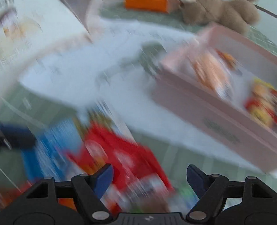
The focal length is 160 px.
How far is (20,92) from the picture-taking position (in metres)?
0.25

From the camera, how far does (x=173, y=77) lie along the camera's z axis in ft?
0.55

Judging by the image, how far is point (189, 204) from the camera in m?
0.15

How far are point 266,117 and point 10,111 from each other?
1.330 ft

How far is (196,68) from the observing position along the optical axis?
0.18 m

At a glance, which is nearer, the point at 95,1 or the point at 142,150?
the point at 142,150

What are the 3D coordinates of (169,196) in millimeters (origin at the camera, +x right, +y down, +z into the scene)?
(31, 86, 152)

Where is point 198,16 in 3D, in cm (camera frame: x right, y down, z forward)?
(14.7, -24.8, 34.8)

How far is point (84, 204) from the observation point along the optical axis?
60 mm

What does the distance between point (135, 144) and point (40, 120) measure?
0.15 m

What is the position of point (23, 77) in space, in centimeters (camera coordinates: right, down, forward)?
(-23.4, -7.8, 27.1)

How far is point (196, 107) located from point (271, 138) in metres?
0.09

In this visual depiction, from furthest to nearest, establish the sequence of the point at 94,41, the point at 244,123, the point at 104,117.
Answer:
1. the point at 94,41
2. the point at 104,117
3. the point at 244,123

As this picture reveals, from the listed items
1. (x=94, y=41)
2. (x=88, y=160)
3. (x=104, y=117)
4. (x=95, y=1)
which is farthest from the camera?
(x=95, y=1)

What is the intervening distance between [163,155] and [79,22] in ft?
1.12

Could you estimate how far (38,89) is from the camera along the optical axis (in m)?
0.26

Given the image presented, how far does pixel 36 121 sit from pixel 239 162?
0.951ft

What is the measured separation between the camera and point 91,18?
38.7cm

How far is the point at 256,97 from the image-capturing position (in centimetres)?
20.1

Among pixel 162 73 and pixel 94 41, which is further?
pixel 94 41

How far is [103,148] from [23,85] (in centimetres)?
23.2

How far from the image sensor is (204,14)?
1.114 ft

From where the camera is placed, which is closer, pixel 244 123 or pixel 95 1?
pixel 244 123
